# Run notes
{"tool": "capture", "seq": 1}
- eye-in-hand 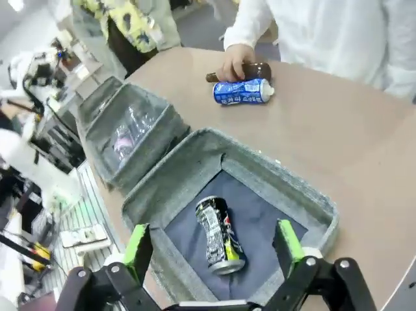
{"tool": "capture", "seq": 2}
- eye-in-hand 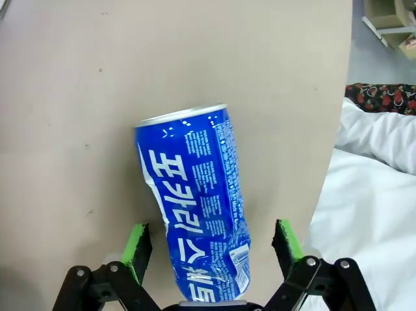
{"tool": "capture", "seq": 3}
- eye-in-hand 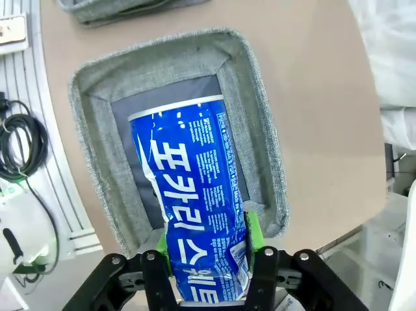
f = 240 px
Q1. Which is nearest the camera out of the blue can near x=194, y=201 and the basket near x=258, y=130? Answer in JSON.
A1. {"result": "blue can"}

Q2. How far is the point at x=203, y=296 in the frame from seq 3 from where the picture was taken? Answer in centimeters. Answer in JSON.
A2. {"result_cm": 11.8}

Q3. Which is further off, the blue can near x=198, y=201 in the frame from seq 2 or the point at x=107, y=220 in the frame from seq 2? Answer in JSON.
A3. {"result": "point at x=107, y=220 in the frame from seq 2"}

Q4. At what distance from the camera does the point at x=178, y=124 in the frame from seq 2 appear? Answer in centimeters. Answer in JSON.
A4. {"result_cm": 9.9}

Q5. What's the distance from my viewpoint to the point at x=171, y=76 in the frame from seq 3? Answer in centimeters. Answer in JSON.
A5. {"result_cm": 31.7}

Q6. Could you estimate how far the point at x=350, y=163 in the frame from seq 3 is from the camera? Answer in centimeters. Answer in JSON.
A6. {"result_cm": 40.0}

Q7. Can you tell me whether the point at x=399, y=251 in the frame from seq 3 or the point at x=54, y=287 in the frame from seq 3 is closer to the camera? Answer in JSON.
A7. {"result": "point at x=54, y=287 in the frame from seq 3"}

